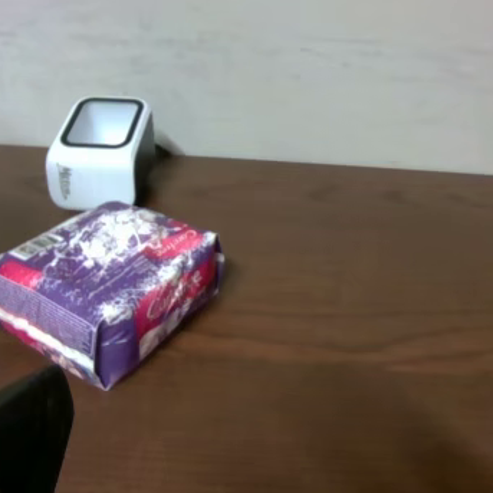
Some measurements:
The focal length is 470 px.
If you push the white barcode scanner toward the centre of the photo, on which side of it are you, left or right?
[a] left
[b] right

[a]

Holding the gripper still, which way must the white barcode scanner be shifted, right or left as the camera sees it, to end up at the gripper?
[a] left
[b] right

[b]

When a scanner sweeps this picture from top to bottom, does it reach the purple snack pack earlier than the white barcode scanner?
[a] yes
[b] no

[b]

If an object at the centre and the purple snack pack were listed from right to left, would the purple snack pack be listed before or after the centre object?
[a] after
[b] before

[a]

Which way should the purple snack pack slide to reach the nearer side edge of the photo, left or right?
[a] left
[b] right

[a]

Suppose a depth-based mist overlay is applied to the picture. Which of the purple snack pack or the white barcode scanner would be hidden less by the mist?
[a] the white barcode scanner
[b] the purple snack pack

[b]

